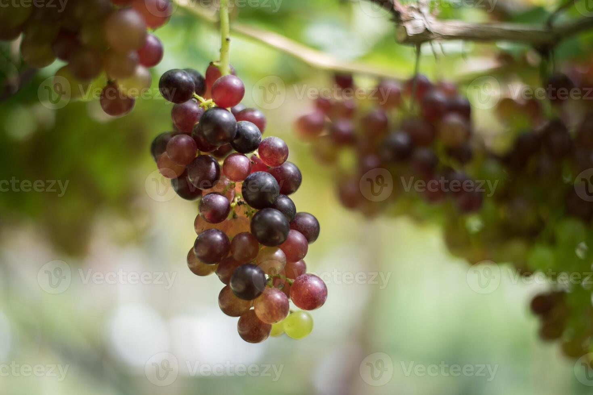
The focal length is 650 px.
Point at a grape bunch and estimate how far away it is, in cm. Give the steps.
Position in the image: (239, 205)
Endpoints: (189, 70), (293, 337)
Apparent size = sqrt((293 - 189)**2 + (337 - 70)**2) = 287 px
Real size ~ 13.9 cm
Distance from the camera = focal length * real size / apparent size = 650 * 13.9 / 287 = 31.5 cm
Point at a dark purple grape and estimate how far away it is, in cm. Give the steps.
Position in the image: (217, 126)
Endpoints: (202, 117), (234, 137)
Apparent size = sqrt((234 - 202)**2 + (137 - 117)**2) = 38 px
Real size ~ 1.8 cm
Distance from the camera = focal length * real size / apparent size = 650 * 1.8 / 38 = 30.8 cm
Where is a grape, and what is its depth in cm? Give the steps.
Position in the image: (125, 30)
Endpoints: (122, 9), (127, 51)
Apparent size = sqrt((127 - 122)**2 + (51 - 9)**2) = 42 px
Real size ~ 2.1 cm
Distance from the camera = focal length * real size / apparent size = 650 * 2.1 / 42 = 32.5 cm
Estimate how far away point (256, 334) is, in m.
0.312
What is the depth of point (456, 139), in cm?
47.6
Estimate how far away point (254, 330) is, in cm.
31.2
